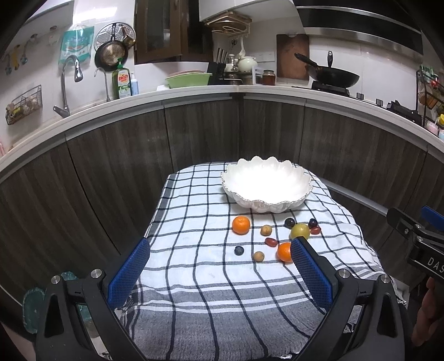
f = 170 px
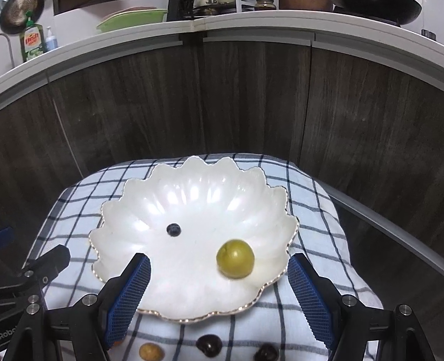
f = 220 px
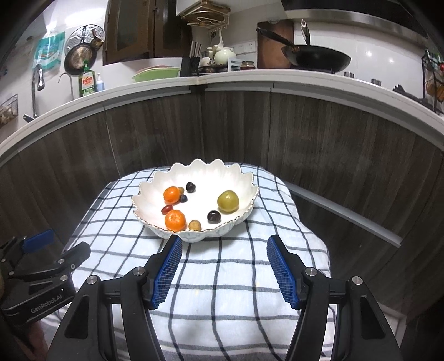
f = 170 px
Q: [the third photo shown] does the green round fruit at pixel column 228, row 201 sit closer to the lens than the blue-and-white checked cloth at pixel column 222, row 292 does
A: no
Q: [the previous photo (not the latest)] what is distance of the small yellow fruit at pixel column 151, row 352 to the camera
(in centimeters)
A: 17.2 centimeters
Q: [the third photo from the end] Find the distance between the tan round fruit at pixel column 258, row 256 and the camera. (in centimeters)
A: 32.5 centimeters
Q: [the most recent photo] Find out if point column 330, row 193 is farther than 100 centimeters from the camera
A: no
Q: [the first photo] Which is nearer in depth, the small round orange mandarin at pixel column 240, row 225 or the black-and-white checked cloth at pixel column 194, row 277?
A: the black-and-white checked cloth
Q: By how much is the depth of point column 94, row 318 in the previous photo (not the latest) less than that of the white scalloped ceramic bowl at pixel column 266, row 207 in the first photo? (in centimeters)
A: 34.8 centimeters
